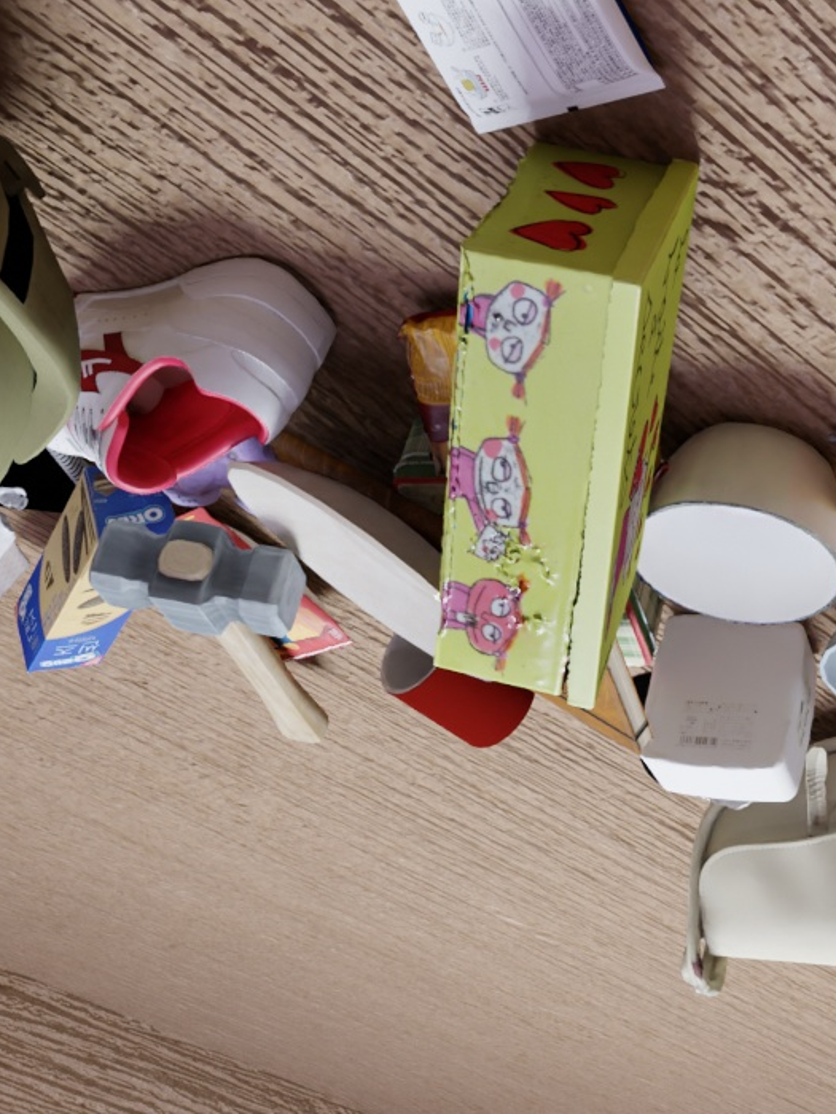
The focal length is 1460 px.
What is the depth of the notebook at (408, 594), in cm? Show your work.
Edges: (232, 471), (640, 753)
Physical size ≈ 29.1 cm
Size in the image = √((640 − 232)² + (753 − 471)²) = 496 px
Depth = focal length × physical size ÷ size in the image = 1460 × 29.1 ÷ 496 = 85.7 cm
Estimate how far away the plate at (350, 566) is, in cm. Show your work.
Edges: (230, 466), (440, 627)
Physical size ≈ 14.4 cm
Size in the image = √((440 − 230)² + (627 − 466)²) = 265 px
Depth = focal length × physical size ÷ size in the image = 1460 × 14.4 ÷ 265 = 79.3 cm
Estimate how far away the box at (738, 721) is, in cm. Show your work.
Edges: (727, 621), (727, 803)
Physical size ≈ 11.8 cm
Size in the image = 803 − 621 = 182 px
Depth = focal length × physical size ÷ size in the image = 1460 × 11.8 ÷ 182 = 94.7 cm
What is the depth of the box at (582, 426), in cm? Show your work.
Edges: (590, 151), (511, 686)
Physical size ≈ 23.8 cm
Size in the image = √((590 − 511)² + (686 − 151)²) = 541 px
Depth = focal length × physical size ÷ size in the image = 1460 × 23.8 ÷ 541 = 64.2 cm
